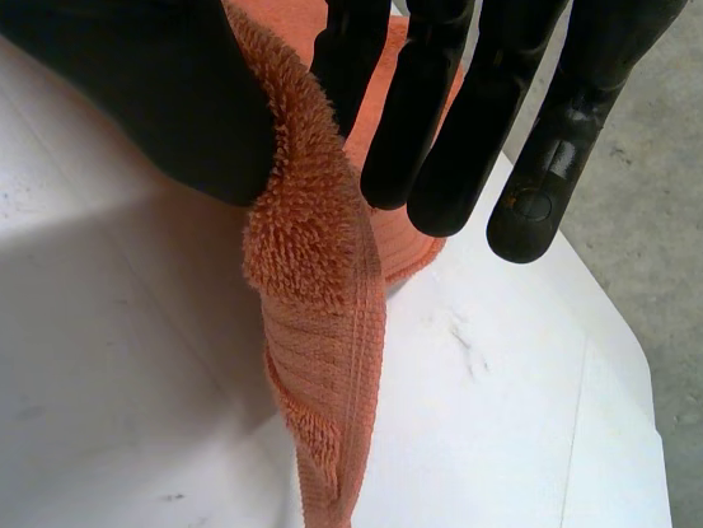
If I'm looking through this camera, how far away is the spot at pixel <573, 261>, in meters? 0.597 m
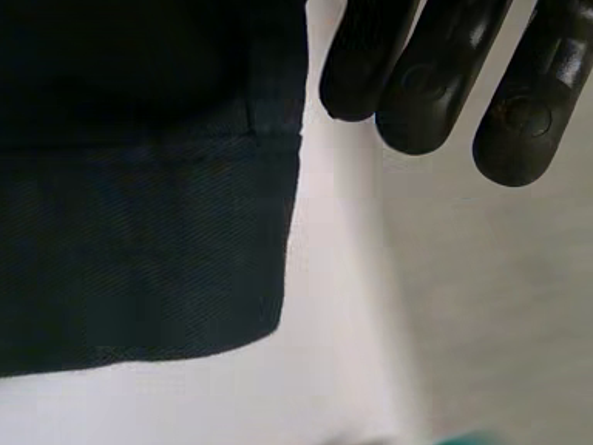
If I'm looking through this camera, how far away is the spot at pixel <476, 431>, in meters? 0.651 m
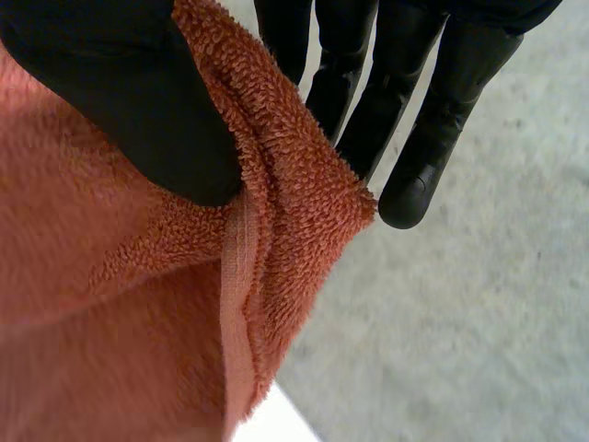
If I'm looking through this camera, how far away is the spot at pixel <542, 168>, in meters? 0.537 m
